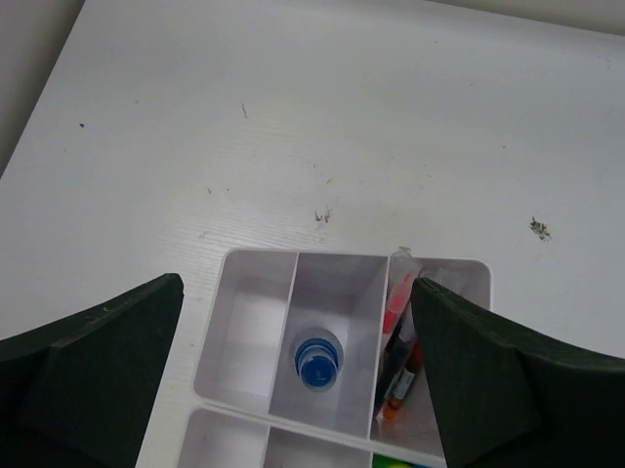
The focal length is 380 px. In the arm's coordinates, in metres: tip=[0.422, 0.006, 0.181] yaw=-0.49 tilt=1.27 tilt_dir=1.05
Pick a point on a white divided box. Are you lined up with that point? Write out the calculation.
White divided box: at (257, 418)
Where the gripper would land if it went straight down: (285, 338)
Offset right in the image ≈ -0.016 m
Offset up in the image ≈ -0.053 m
Image right, in the arm's axes = (cos(yaw), sin(yaw)) = (cos(-0.49), sin(-0.49)) = (0.882, -0.471)
Image up, in the arm's axes = (-sin(yaw), cos(yaw)) = (0.471, 0.882)
Move = offset right · image right + offset up · image up = -0.016 · (0.882, -0.471) + (-0.053) · (0.471, 0.882) = (-0.039, -0.039) m
Goal = tip + move = (0.422, 0.006) + (-0.039, -0.039) = (0.383, -0.033) m
Length of the move = √((-0.039)² + (-0.039)²) = 0.055 m
Lined up (within 0.02 m)? 0.055 ≥ 0.02, so no
